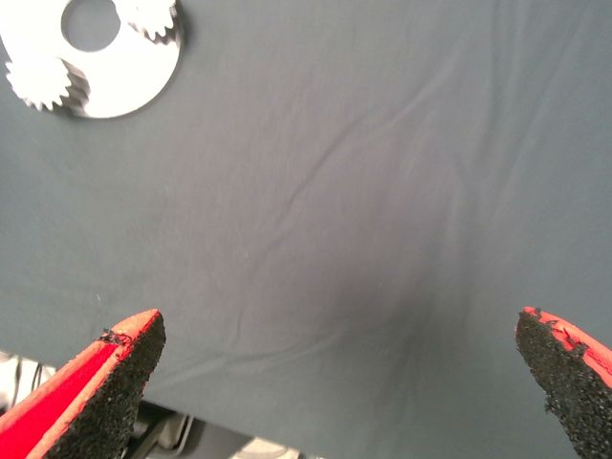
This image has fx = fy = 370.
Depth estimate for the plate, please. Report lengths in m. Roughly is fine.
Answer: 0.30
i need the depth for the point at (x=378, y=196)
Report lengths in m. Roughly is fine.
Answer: 0.31
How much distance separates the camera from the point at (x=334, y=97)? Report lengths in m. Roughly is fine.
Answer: 0.31
